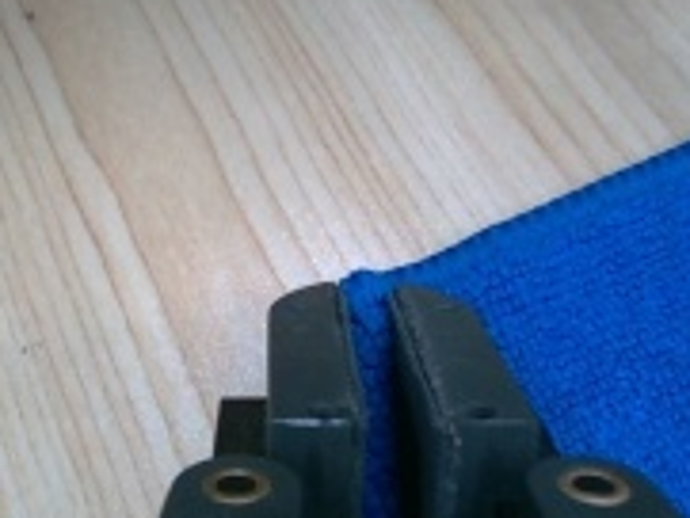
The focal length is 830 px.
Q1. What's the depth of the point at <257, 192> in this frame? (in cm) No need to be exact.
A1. 13 centimeters or so.

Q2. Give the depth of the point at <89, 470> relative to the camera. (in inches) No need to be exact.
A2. Close to 4 inches.

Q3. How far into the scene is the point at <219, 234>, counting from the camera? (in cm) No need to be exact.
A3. I'd estimate 13 centimeters.

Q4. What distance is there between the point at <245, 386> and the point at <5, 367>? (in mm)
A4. It's about 35 millimeters.

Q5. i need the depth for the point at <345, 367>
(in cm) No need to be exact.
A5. That's 8 centimeters.

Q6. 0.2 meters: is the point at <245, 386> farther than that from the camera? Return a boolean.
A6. false

